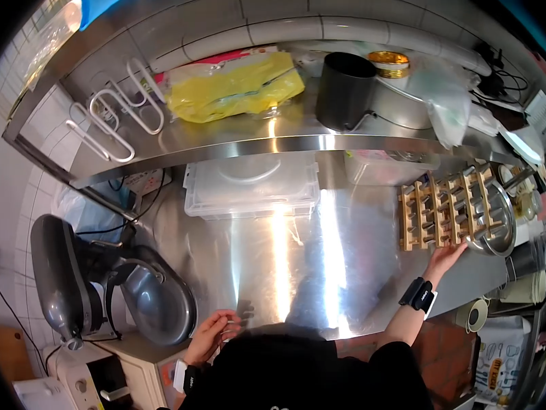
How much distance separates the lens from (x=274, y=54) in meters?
0.315

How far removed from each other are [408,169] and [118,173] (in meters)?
0.884

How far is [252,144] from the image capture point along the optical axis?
0.572 meters

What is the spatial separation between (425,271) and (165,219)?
3.302 feet

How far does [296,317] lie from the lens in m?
0.491

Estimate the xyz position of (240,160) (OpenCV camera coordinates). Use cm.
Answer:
(-9.0, -12.4, 57.4)

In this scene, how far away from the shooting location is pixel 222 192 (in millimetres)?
569

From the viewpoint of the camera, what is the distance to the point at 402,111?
0.885 ft

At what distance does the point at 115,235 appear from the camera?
0.570 meters

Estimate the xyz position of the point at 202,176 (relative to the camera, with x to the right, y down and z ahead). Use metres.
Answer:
(-0.203, -0.084, 0.583)

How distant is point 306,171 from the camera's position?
0.519m

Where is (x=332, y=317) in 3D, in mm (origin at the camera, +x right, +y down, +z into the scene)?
(707, 1328, 2168)

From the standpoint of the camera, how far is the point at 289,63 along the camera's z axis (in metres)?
0.312

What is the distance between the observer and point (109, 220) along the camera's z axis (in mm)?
543
